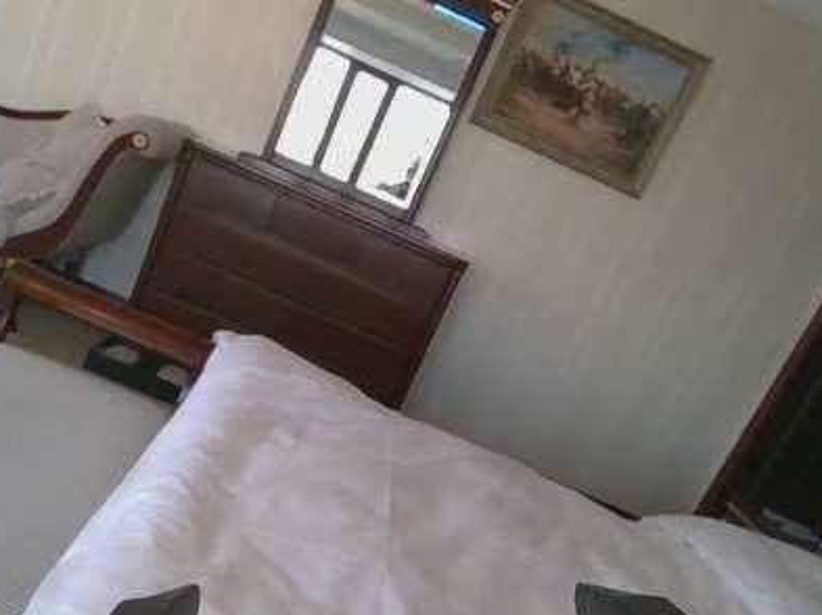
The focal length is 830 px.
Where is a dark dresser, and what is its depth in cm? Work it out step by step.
Pixel: (260, 249)
Edges: (162, 221), (437, 324)
Span in pixels = √((437 − 162)² + (324 − 221)²) = 294 px
Real span ≈ 112.4 cm
Distance from the camera = focal length × real span ÷ span in pixels = 830 × 112.4 ÷ 294 = 317.3 cm
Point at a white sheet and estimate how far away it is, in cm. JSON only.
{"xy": [352, 538], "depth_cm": 106.9}
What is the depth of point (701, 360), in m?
3.712
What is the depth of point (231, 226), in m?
3.134
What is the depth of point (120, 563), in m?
0.834
